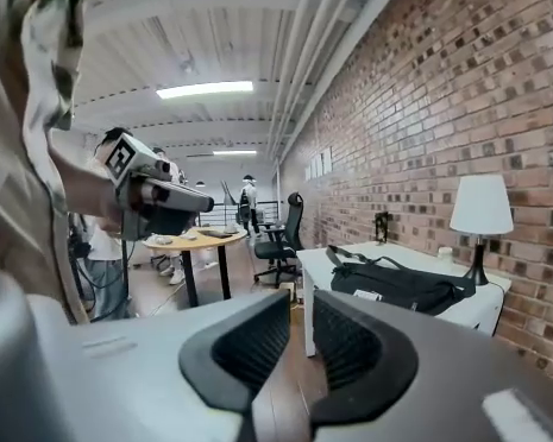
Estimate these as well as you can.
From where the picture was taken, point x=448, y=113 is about 1.5 ft away.
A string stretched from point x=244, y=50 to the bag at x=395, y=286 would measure 9.0 ft.
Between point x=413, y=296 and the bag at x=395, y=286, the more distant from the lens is the bag at x=395, y=286.
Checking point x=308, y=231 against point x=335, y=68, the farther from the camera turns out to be point x=308, y=231.
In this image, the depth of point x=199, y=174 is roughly 15.1 ft.
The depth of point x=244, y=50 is 5.6 ft.
